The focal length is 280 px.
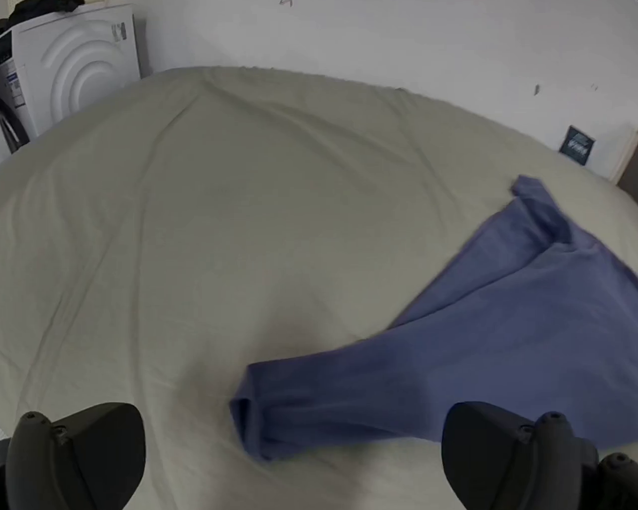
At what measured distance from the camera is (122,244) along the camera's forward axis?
261 mm

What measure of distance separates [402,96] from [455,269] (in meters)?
0.851

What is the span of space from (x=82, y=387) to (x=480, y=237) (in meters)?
0.445

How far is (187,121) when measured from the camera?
49.9 cm

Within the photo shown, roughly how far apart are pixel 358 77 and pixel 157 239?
0.987 meters

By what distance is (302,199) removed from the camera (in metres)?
0.344

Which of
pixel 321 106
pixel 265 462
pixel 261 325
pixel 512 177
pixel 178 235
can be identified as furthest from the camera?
pixel 321 106

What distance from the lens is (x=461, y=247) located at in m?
0.324

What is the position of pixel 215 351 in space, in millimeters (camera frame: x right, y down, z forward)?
(-80, 75, 204)

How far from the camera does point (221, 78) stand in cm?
83.1

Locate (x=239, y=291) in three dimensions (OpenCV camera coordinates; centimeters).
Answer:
(-7.0, 3.2, 24.6)

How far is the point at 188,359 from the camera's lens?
7.68 inches

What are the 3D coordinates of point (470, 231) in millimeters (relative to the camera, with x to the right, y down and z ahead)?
(203, -33, 349)

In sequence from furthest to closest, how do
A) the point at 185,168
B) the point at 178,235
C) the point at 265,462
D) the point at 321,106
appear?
1. the point at 321,106
2. the point at 185,168
3. the point at 178,235
4. the point at 265,462

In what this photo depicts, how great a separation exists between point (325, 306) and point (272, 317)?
0.156 feet

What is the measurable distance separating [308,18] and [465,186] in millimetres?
870

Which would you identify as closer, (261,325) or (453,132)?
(261,325)

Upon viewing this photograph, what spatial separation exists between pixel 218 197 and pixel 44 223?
0.254 m

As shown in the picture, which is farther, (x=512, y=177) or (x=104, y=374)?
(x=512, y=177)

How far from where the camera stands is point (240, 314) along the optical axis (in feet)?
0.756

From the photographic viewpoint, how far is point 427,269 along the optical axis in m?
0.291

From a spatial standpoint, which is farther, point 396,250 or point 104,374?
point 396,250

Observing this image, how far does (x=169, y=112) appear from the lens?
1.772 ft
